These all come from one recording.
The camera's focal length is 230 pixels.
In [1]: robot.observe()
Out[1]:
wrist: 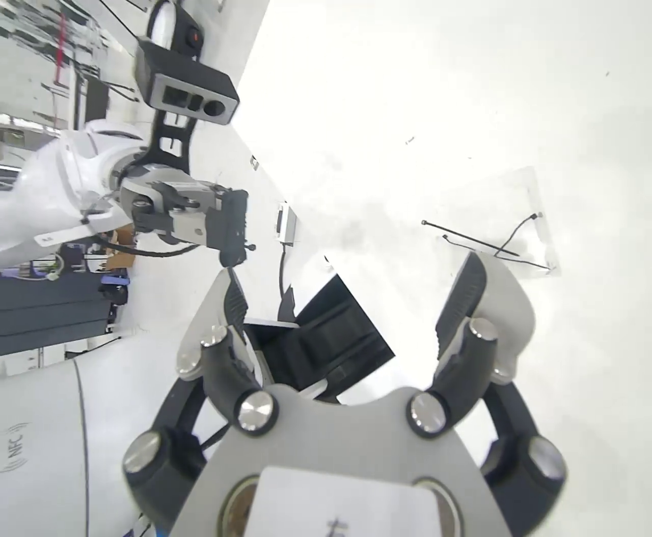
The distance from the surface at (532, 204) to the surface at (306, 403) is 10 in.
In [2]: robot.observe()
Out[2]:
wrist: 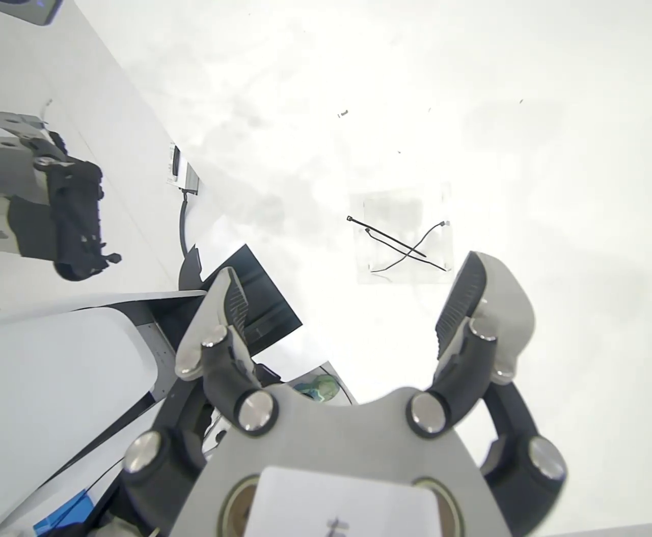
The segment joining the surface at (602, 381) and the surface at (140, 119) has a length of 75 in.
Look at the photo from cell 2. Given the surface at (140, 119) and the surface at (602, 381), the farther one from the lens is the surface at (140, 119).
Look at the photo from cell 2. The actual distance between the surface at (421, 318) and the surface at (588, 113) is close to 9 in.
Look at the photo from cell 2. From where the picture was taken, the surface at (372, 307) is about 11 in away.
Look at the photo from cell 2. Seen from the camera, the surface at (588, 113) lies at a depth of 7 in.
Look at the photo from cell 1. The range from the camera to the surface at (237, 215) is 7 in.
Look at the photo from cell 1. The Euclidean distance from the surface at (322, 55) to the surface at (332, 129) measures 5 in.
